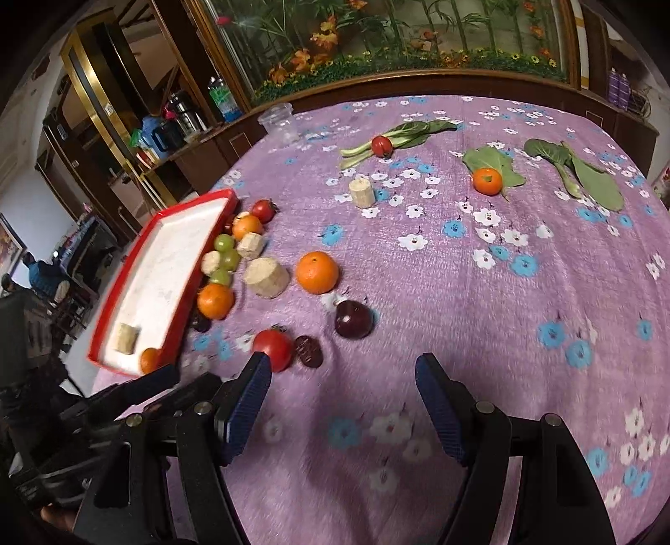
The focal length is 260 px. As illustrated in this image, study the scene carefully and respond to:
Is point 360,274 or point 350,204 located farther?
point 350,204

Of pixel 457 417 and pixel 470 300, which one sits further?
pixel 470 300

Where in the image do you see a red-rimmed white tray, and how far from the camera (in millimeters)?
[126,289], 320 millimeters

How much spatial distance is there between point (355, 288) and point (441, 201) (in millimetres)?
135

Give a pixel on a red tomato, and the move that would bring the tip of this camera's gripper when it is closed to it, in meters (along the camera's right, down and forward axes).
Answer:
(273, 349), offset (-0.050, 0.007, 0.049)

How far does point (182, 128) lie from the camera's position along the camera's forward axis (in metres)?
1.23

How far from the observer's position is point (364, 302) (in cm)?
20.3

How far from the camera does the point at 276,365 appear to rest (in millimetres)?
179

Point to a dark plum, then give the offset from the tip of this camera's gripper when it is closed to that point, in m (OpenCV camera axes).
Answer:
(354, 319), offset (0.008, -0.015, 0.049)

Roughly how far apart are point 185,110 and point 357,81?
1.21 metres

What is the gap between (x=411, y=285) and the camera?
0.661ft

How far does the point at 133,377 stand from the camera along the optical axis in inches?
7.75

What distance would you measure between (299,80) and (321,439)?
4.805 feet

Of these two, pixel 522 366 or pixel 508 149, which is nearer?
pixel 522 366

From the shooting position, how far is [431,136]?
0.34 metres

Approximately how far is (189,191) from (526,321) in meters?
2.41

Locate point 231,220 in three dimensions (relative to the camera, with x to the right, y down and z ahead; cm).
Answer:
(-15.2, -9.3, 32.2)

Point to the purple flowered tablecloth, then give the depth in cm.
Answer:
[503, 315], 16.3 cm

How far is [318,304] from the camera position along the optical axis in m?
0.21

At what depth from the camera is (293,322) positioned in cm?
21.4

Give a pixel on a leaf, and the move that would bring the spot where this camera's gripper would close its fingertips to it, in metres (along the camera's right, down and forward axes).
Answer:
(500,161), offset (0.198, -0.196, 0.121)

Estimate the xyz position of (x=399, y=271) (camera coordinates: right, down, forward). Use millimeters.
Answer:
(49, -15, 213)
